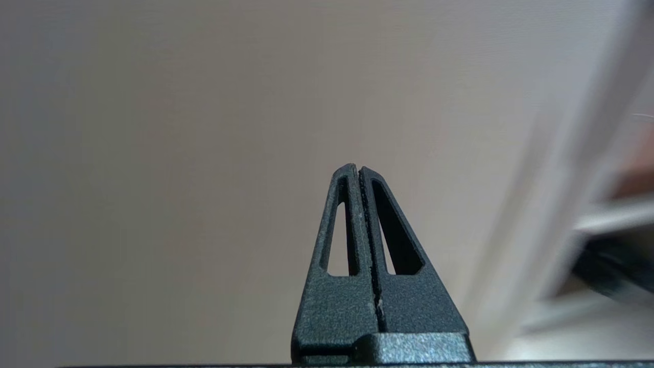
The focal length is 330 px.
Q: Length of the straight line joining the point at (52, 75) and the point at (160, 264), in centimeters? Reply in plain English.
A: The vector from the point at (52, 75) to the point at (160, 264) has a length of 17 centimeters.
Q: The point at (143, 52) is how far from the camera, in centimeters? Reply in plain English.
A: The distance between the lens and the point at (143, 52) is 21 centimeters.
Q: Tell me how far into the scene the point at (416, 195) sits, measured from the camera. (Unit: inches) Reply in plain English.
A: The range from the camera to the point at (416, 195) is 14 inches.
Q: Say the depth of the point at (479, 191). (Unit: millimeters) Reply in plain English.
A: The point at (479, 191) sits 384 millimeters from the camera.
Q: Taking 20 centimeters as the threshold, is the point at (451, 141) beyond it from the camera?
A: yep
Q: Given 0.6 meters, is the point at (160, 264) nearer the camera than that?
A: yep
